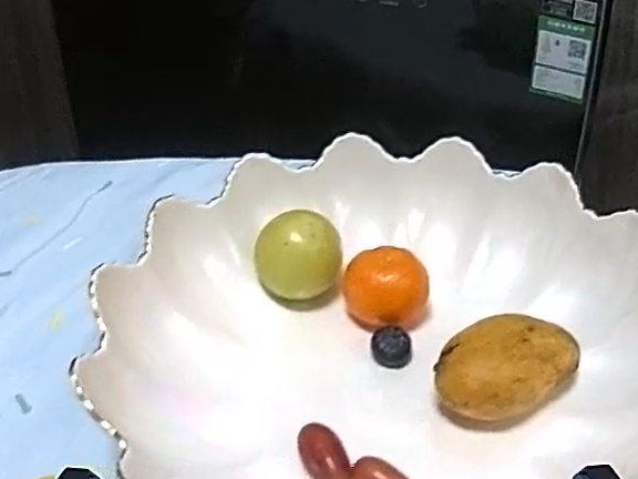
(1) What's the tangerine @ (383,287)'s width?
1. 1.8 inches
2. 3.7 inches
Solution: 1
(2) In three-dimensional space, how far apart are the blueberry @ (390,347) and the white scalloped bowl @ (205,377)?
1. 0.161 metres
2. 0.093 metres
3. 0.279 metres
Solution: 2
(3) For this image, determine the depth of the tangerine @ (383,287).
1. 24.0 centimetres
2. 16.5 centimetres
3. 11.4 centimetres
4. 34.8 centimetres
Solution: 4
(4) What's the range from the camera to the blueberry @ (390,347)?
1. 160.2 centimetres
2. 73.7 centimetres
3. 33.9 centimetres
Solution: 3
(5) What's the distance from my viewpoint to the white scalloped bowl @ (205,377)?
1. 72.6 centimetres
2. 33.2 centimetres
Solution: 2
